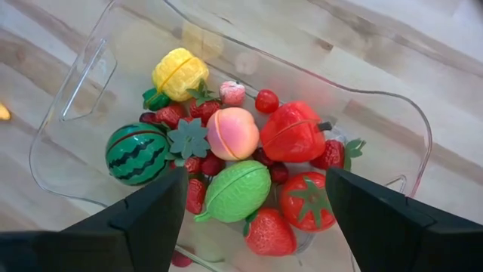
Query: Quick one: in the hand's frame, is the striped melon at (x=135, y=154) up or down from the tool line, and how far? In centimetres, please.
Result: The TCP, moving up or down in the end effector's frame to center on the striped melon at (x=135, y=154), needs to go 3.8 centimetres down.
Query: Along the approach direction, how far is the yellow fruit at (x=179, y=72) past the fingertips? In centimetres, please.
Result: The approach-axis offset between the TCP and the yellow fruit at (x=179, y=72) is 15.5 centimetres.
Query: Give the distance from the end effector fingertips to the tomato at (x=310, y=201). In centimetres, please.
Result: Distance from the fingertips to the tomato at (x=310, y=201): 12.1 centimetres.
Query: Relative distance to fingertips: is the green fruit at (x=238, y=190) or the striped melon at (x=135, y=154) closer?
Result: Checking the green fruit at (x=238, y=190) against the striped melon at (x=135, y=154), the one nearer my gripper is the green fruit.
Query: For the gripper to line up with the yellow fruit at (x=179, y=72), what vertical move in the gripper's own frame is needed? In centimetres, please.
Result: Measured in the wrist cam image, the yellow fruit at (x=179, y=72)'s vertical distance from the end effector's aim line is 2.8 centimetres up.
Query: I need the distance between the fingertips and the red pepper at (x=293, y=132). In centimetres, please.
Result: Measured at the fingertips, my distance to the red pepper at (x=293, y=132) is 11.8 centimetres.
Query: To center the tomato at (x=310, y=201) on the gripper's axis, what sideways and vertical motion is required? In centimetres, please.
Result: Aligning the claw with the tomato at (x=310, y=201) in the gripper's own frame takes 5.0 centimetres right and 7.2 centimetres down.
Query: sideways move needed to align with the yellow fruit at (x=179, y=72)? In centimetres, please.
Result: Lining my fingers up with the yellow fruit at (x=179, y=72) takes a sideways move of 7.2 centimetres left.
